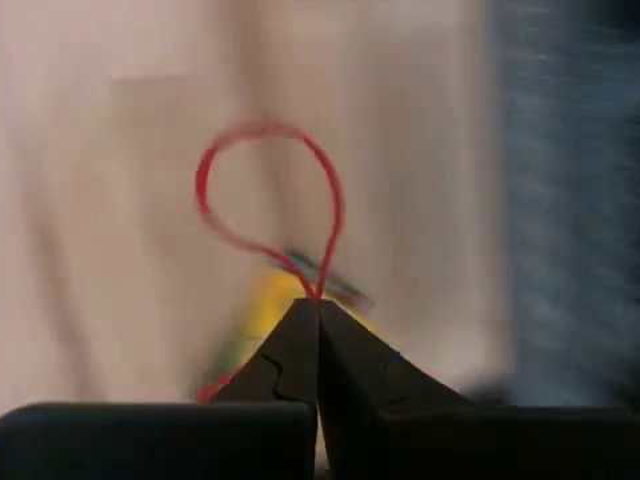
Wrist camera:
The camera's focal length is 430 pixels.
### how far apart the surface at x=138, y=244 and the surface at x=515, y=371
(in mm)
I get 292 mm.

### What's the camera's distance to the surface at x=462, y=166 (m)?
Estimated at 0.305 m.

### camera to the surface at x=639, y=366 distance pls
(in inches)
The depth is 14.8 in.

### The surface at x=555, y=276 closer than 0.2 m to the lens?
No.

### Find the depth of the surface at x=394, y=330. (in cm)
That's 29.3 cm.

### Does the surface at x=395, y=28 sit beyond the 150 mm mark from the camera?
Yes.

